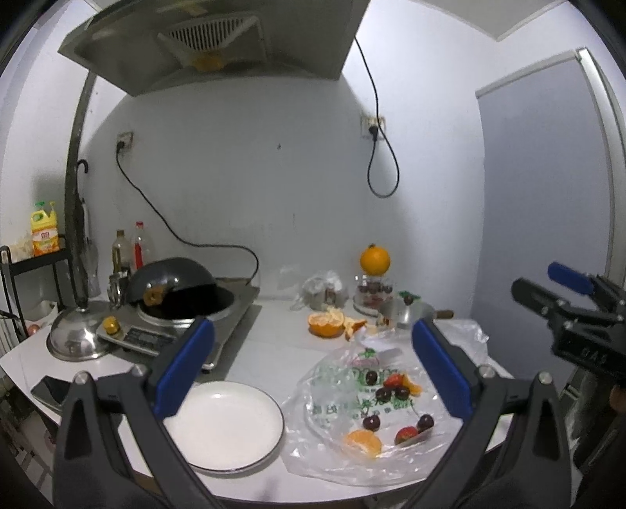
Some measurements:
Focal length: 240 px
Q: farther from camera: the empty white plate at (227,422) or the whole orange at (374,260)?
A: The more distant is the whole orange.
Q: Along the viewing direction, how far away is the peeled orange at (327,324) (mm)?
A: 573 mm.
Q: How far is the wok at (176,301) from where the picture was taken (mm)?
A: I'd estimate 514 mm.
